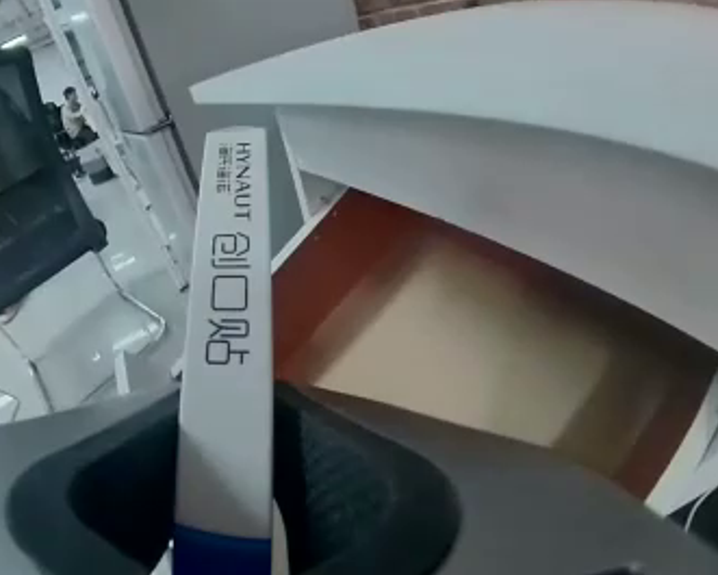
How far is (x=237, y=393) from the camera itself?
8.2 cm

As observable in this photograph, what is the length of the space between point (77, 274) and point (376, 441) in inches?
76.73

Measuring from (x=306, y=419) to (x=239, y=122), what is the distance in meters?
0.599

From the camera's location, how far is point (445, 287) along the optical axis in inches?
12.87

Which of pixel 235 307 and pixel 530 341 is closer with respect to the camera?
pixel 235 307

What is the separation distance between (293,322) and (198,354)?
25.4 cm

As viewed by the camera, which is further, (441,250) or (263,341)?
(441,250)

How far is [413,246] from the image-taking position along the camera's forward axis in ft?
1.181

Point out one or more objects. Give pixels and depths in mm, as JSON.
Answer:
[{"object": "box", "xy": [233, 313], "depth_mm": 88}, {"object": "drawer", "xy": [497, 330], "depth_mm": 291}]

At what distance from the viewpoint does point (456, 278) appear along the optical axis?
0.327 m

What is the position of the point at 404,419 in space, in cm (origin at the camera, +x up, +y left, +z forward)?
(-3.3, -1.2, 8.6)

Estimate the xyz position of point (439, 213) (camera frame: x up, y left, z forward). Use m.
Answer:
(0.037, -0.043, 0.177)

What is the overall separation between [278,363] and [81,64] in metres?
1.033

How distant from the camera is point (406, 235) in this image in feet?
1.207

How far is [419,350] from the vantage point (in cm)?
31.1

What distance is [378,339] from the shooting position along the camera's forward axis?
332 millimetres

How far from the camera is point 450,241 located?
1.132 ft

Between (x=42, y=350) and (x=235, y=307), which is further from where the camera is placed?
(x=42, y=350)
